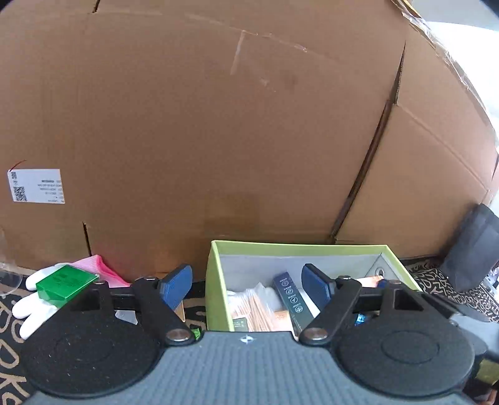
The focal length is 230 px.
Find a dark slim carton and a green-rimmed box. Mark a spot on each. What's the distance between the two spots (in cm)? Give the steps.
Dark slim carton: pixel (292, 297), depth: about 25.5 cm
Green-rimmed box: pixel (215, 268), depth: about 21.7 cm
Difference in the image plane: about 9.6 cm
Depth difference = 25.5 - 21.7 = 3.8 cm
Total distance = sqrt(difference in the image plane^2 + depth difference^2) = sqrt(9.6^2 + 3.8^2) = 10.3 cm
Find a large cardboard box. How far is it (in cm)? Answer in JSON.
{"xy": [218, 125], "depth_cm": 19.8}
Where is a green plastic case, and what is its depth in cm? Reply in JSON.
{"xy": [64, 282], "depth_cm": 18.7}
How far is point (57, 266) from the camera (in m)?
0.21
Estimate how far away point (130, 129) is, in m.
0.17
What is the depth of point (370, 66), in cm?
19.7
